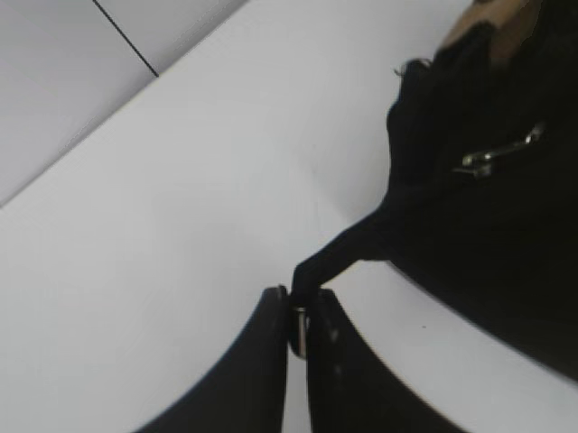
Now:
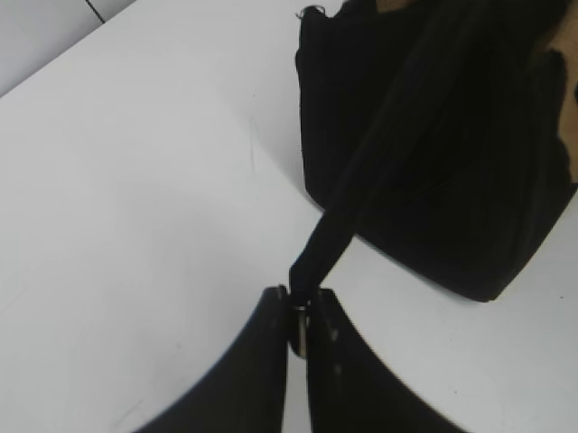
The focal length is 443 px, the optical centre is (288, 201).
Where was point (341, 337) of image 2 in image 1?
on the gripper
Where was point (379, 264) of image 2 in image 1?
[469, 350]
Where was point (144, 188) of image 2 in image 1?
[202, 259]
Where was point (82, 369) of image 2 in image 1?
out of view
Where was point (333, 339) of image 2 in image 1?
on the gripper
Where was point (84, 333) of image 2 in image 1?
[142, 421]
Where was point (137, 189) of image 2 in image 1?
[195, 261]
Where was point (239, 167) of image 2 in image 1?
[301, 235]
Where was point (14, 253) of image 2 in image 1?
[74, 330]
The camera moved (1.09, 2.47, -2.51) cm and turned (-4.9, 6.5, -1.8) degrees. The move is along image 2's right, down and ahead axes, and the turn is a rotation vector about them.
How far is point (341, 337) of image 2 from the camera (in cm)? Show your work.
Match in image 1: it moves with the camera, so can't triangulate
Depth ≈ 9.0 cm
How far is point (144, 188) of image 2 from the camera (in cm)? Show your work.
Match in image 1: (202, 259)
Lens distortion: small
With the camera's turn undone = (202, 259) rotated by (4.9, -6.5, 1.8) degrees = (148, 218)
Shift in y = 218 - 188 = 30 px
Pixels from centre = 218 - 201 = 17 px
Depth = (focal length · move down - pixels from centre · move ahead) / shift = (443 · 2.47 - 17 · (-2.51)) / 30 = (1094.21 - (-42.67)) / 30 = 1136.88 / 30 = 37.9 cm
